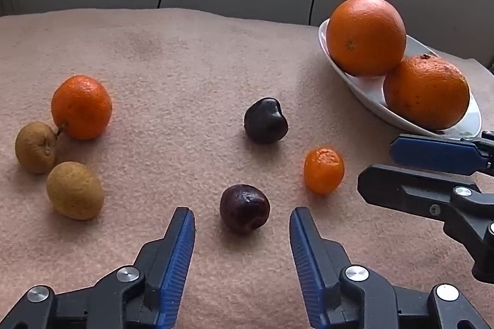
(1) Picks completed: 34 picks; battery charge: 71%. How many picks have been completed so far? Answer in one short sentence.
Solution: 34 picks have been completed so far.
(2) What's the spatial distance between the dark cherry at 245,208 and the mandarin at 82,107? (Unit: metres) Round it. Leave out the unit.
Solution: 0.10
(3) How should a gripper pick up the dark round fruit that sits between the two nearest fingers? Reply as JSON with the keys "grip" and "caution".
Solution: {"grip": "close both fingers gently on opposite sides", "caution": "use light force so the fruit is not crushed and does not roll away"}
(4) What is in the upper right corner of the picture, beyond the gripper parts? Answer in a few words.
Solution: A white bowl of orange citrus fruit
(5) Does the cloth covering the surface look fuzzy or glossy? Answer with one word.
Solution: Fuzzy
(6) Before the grasp: does the dark cherry at 245,208 fit within a 0.04 m grip aperture?
Solution: Yes
